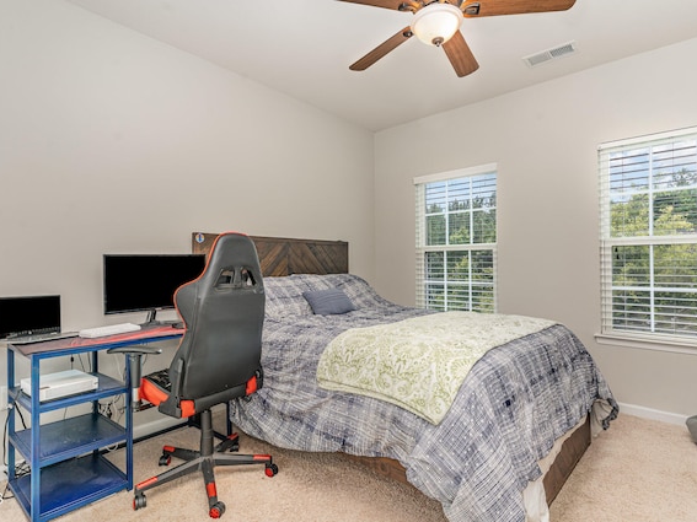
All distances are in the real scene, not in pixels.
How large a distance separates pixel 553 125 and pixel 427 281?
6.29 ft

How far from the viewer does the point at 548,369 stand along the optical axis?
2069mm

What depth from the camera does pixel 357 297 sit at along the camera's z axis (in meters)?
3.64

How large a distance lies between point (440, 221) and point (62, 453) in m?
3.61

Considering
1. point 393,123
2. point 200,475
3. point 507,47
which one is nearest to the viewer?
point 200,475

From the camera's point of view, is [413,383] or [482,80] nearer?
[413,383]

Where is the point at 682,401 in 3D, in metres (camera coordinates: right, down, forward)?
(2.42, 1.01, 2.91)

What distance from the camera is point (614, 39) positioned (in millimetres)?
2858

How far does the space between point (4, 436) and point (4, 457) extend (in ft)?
0.38

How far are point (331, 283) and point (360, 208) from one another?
4.41ft

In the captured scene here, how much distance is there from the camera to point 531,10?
1872 mm

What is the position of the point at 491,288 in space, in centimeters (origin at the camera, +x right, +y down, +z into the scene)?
(139, 26, 395)

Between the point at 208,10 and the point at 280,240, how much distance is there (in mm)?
1825

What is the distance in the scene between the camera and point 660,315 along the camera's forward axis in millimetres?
3065

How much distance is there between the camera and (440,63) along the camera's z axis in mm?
3197

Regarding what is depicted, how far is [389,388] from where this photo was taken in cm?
187

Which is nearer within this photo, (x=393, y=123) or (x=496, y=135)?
(x=496, y=135)

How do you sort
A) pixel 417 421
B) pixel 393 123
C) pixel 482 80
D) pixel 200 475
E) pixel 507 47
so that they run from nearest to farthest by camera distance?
pixel 417 421 → pixel 200 475 → pixel 507 47 → pixel 482 80 → pixel 393 123

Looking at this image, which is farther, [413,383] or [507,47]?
[507,47]

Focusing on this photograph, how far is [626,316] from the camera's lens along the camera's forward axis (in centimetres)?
321

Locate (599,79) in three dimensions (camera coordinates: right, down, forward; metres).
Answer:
(2.03, -1.47, 3.26)

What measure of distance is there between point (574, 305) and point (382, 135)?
2749 mm

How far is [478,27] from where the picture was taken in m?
2.70
